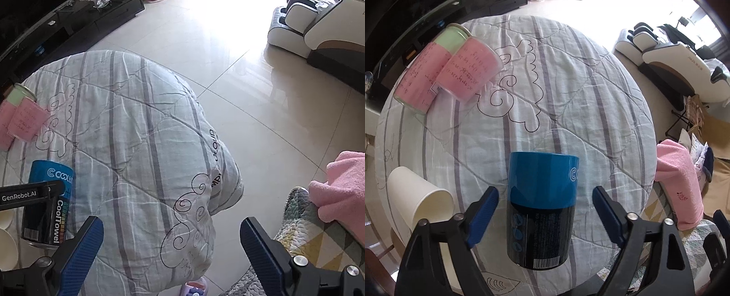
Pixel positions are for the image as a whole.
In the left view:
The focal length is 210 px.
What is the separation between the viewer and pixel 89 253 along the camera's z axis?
0.295 feet

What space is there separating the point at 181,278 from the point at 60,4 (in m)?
2.08

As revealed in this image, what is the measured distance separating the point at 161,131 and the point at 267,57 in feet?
4.57

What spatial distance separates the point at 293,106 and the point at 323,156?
352mm

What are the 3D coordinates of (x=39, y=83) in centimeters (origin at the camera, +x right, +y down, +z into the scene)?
(-33.1, -16.1, 38.8)

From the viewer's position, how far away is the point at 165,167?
0.864 feet

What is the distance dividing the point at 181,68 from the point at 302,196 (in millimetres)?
1096

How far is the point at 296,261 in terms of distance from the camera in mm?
69

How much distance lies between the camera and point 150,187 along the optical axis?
0.835 ft

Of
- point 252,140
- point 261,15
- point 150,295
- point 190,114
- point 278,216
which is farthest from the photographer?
point 261,15

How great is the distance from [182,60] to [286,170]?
1.00 meters

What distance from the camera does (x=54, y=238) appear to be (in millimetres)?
202

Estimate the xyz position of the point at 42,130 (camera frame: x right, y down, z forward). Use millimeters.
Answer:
(-261, -38, 325)

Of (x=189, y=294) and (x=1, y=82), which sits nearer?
(x=189, y=294)

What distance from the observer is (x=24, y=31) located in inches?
45.68

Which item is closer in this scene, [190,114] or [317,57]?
[190,114]

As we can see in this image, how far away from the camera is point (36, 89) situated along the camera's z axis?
1.245 ft

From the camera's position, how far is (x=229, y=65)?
1.32m

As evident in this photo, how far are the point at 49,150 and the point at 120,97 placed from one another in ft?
0.50

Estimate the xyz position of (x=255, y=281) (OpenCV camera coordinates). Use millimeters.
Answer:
(226, 393, 499)

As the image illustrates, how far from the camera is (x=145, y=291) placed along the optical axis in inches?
8.17

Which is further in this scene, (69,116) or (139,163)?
(69,116)

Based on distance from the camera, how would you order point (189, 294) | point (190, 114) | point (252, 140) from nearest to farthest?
point (190, 114)
point (189, 294)
point (252, 140)
